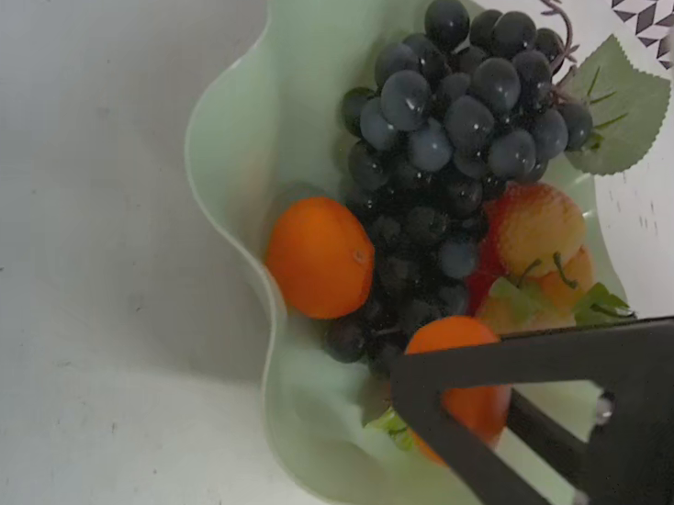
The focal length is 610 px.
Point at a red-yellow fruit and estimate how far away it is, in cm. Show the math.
Location: (539, 219)
Edge pixels: (497, 236), (584, 219)
Apparent size = √((584 − 497)² + (236 − 219)²) = 89 px
Physical size ≈ 3.7 cm
Distance from the camera = focal length × physical size / apparent size = 610 × 3.7 / 89 = 25.4 cm
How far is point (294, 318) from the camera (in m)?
0.23
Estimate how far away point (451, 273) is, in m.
0.24
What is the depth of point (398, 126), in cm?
22.0
